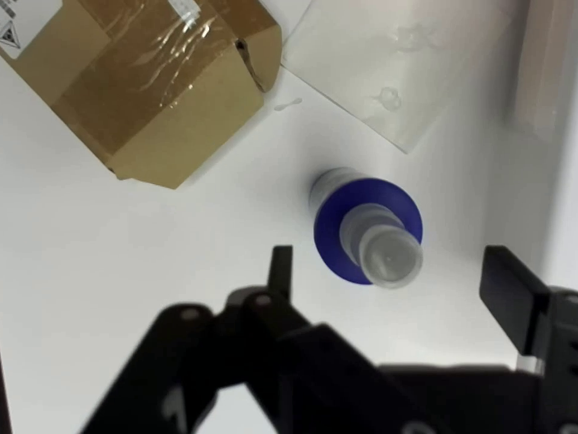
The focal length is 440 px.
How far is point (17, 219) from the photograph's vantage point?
34.9cm

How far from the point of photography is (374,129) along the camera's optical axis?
0.34 m

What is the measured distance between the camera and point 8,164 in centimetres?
34.2

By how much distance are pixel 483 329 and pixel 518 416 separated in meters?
0.31

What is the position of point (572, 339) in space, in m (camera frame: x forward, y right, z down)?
(0.094, 0.062, 0.027)

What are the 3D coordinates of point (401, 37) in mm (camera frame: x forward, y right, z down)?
(322, 83, -132)

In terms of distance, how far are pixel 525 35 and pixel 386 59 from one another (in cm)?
10.4

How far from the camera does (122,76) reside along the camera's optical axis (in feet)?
0.92

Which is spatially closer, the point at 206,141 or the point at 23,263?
the point at 206,141

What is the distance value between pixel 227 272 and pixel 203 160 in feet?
0.33

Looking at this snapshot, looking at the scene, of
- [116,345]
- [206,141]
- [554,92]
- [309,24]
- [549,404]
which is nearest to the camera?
[549,404]

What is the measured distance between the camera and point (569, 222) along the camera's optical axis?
0.23 m

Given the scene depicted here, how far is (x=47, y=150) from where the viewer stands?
1.117 ft

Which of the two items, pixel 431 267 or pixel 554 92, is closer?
pixel 554 92

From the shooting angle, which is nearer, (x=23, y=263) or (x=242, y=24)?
(x=242, y=24)

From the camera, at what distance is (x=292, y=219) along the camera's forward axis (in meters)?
0.35

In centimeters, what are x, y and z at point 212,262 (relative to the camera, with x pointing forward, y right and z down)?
(35.6, -6.1, 3.6)

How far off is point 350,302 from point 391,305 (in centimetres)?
3.3

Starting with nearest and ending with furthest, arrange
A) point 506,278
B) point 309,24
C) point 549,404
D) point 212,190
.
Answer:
point 549,404
point 506,278
point 309,24
point 212,190

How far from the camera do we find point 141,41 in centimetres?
27.3

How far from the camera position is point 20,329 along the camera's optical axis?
0.36 meters

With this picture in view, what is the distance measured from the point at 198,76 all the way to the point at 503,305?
215 mm

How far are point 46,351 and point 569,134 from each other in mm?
401
